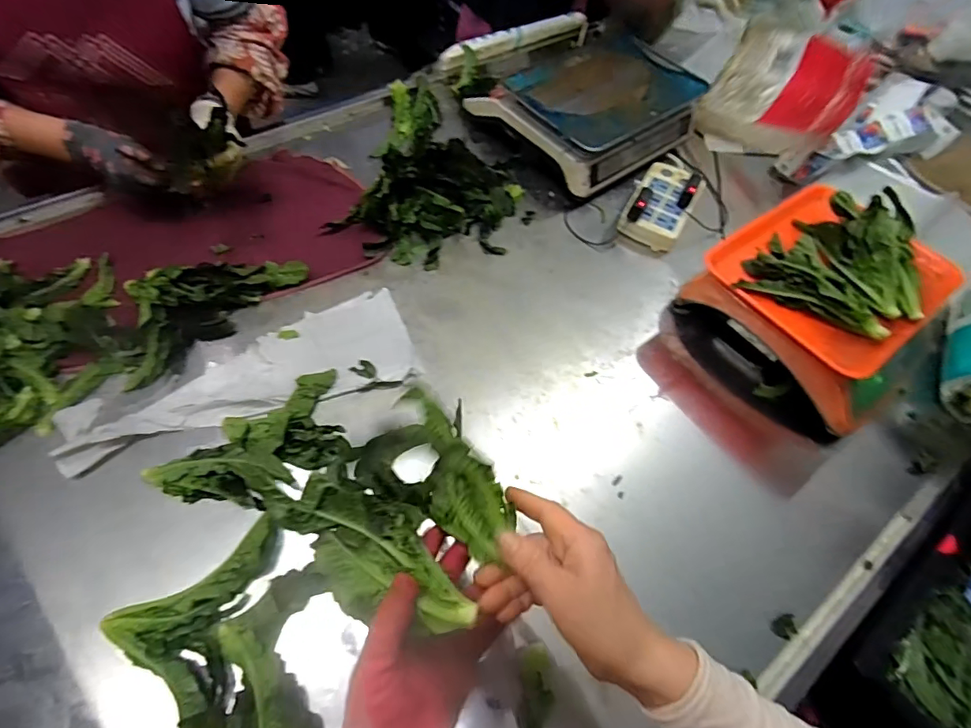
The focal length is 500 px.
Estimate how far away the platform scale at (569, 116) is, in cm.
91.4
